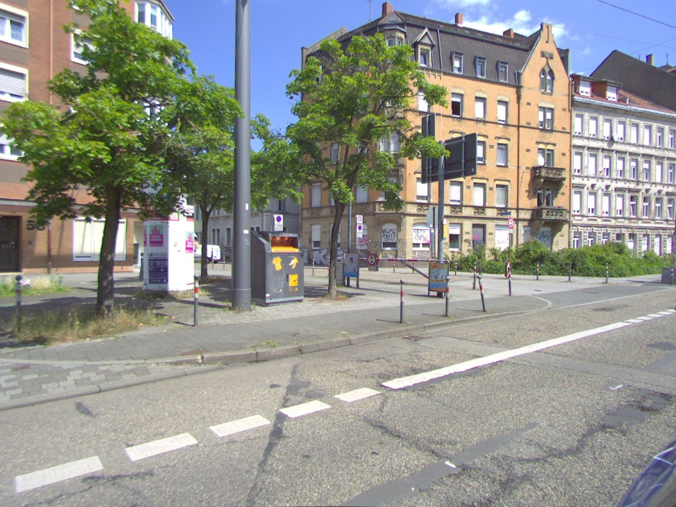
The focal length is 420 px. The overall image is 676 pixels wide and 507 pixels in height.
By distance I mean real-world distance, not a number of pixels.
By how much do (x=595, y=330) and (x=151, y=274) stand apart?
1073 centimetres

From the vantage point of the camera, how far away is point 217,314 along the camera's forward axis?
9.04 metres

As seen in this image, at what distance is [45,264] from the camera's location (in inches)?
821

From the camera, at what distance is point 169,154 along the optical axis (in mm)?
8211

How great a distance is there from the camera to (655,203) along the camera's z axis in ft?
138

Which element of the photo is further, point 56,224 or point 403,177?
point 403,177

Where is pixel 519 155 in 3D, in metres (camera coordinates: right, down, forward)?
(15.43, -8.00, 35.85)

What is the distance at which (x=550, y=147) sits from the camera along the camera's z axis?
3767cm

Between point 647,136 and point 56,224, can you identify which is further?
point 647,136

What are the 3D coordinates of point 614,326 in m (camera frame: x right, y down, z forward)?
(5.61, 1.42, 8.63)

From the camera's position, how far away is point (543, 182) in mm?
36092

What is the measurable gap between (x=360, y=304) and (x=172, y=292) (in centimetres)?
524

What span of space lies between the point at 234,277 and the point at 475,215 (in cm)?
2843

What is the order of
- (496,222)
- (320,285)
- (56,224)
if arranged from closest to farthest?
(320,285) → (56,224) → (496,222)

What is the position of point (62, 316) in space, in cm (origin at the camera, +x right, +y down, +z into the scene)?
(-485, 107, 729)

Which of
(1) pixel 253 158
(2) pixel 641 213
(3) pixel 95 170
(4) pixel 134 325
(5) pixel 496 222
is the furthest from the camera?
(2) pixel 641 213

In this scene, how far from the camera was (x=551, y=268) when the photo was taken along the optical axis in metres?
24.5

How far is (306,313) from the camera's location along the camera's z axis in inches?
373

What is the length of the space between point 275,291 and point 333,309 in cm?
152

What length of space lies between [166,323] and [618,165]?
147 feet

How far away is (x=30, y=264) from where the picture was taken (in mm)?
20420

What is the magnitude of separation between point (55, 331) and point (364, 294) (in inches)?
329
